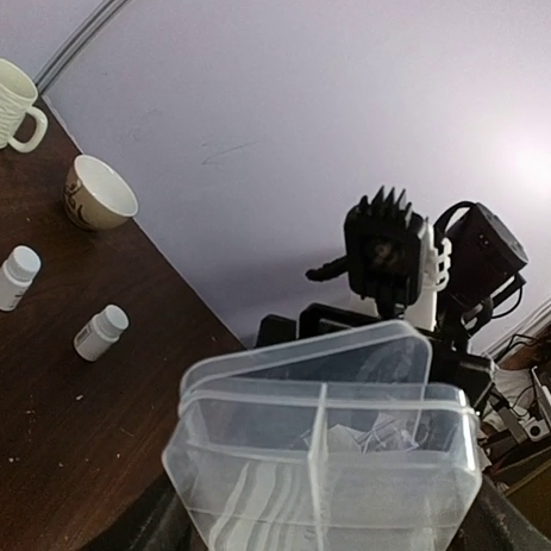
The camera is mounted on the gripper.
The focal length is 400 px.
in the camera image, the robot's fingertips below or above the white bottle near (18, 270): below
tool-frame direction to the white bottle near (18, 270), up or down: down
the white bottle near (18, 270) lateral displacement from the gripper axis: left: 0.257m
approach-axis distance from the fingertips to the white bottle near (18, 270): 0.189m
